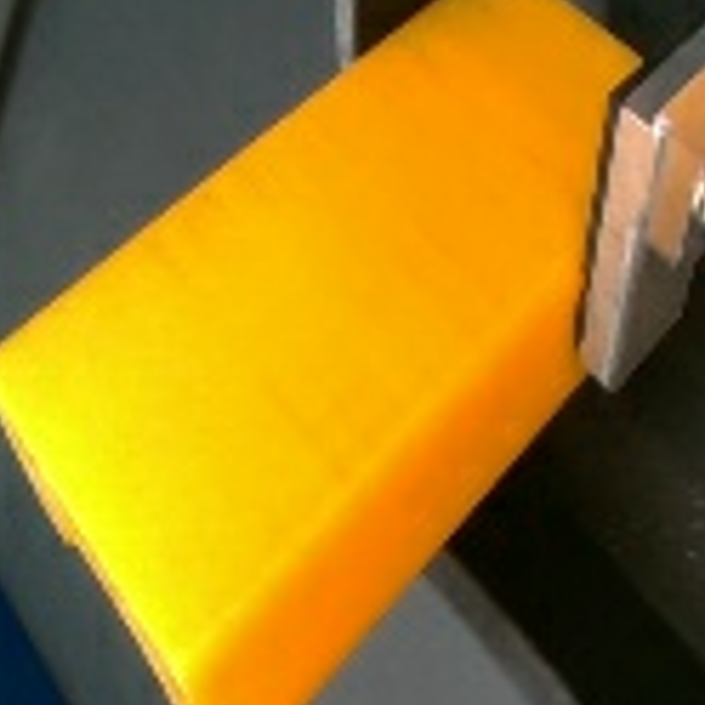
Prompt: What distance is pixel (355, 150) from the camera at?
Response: Approximately 13.9 centimeters

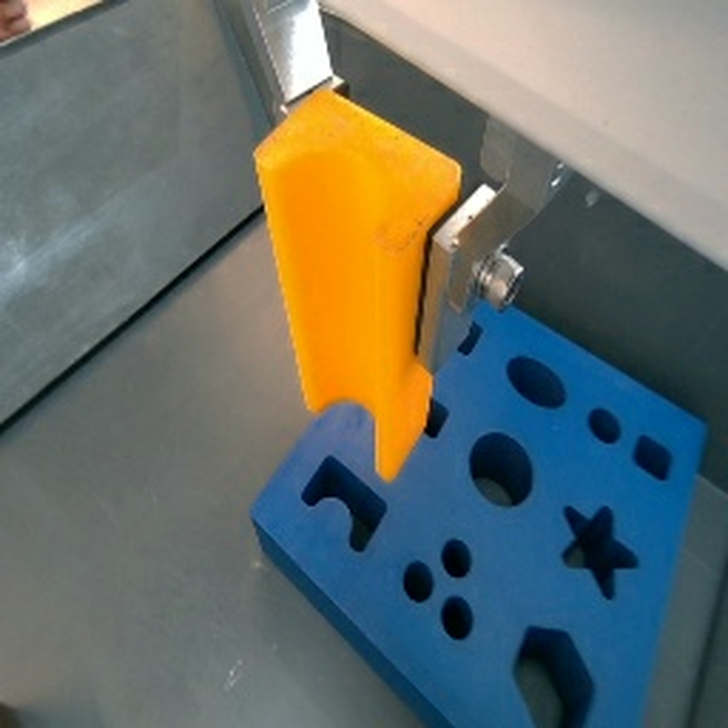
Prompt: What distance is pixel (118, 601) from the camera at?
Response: Approximately 31.2 centimeters

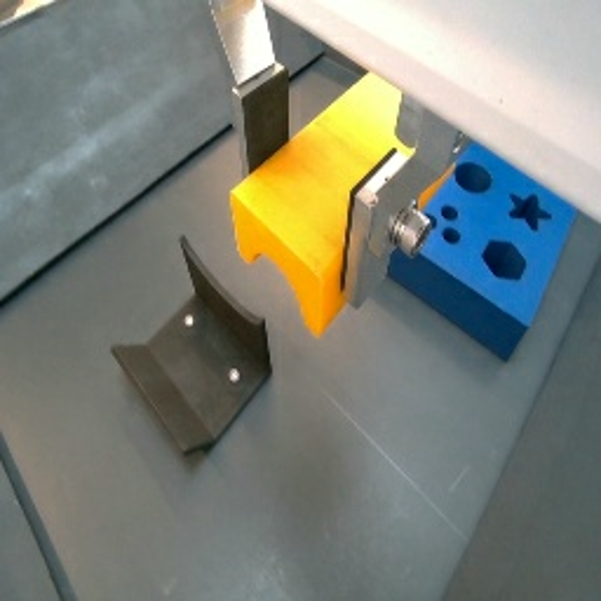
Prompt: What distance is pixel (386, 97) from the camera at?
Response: Approximately 16.1 centimeters

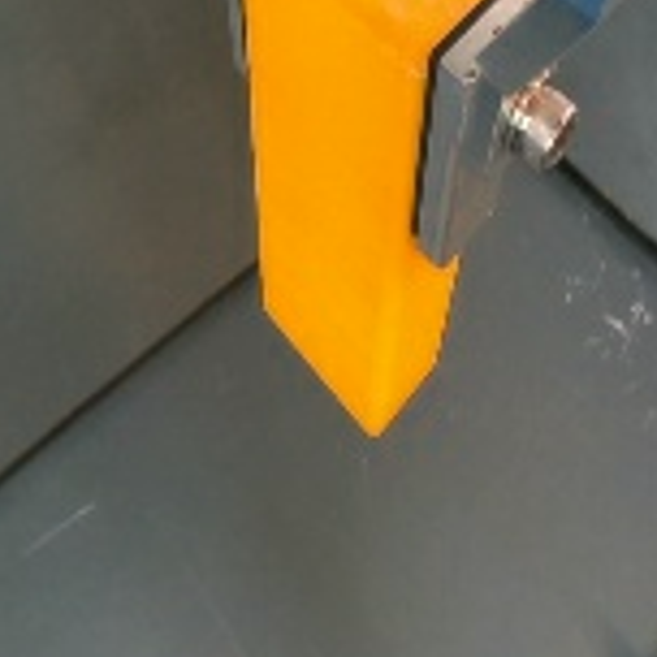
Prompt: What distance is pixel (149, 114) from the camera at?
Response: Approximately 28.5 centimeters

